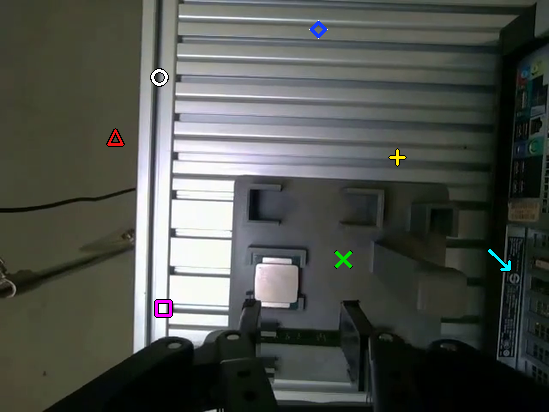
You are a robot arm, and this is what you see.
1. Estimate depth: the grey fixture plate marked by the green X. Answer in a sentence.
As far as I can tell, the grey fixture plate marked by the green X is 34.4 cm from the camera.
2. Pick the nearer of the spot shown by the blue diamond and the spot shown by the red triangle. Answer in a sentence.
Comparing the spot shown by the blue diamond with the spot shown by the red triangle, the nearer to the camera is the spot shown by the blue diamond.
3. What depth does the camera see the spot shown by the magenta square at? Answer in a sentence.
Measured from the camera, the spot shown by the magenta square is 35.5 cm away.
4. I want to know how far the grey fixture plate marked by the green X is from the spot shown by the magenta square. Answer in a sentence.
The grey fixture plate marked by the green X and the spot shown by the magenta square are 19.4 cm apart.
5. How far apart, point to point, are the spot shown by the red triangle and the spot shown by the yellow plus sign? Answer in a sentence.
distance from the spot shown by the red triangle to the spot shown by the yellow plus sign is roughly 110.8 cm
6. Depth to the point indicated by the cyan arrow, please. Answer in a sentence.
The range from the camera to the point indicated by the cyan arrow is 32.6 cm.
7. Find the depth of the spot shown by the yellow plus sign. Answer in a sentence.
Seen from the camera, the spot shown by the yellow plus sign lies at a depth of 34.5 cm.
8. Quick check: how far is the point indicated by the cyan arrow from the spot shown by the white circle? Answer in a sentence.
Between the point indicated by the cyan arrow and the spot shown by the white circle, the distance is 40.0 cm.
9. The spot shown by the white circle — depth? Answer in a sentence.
The spot shown by the white circle lies at roughly 34.9 cm from the camera.
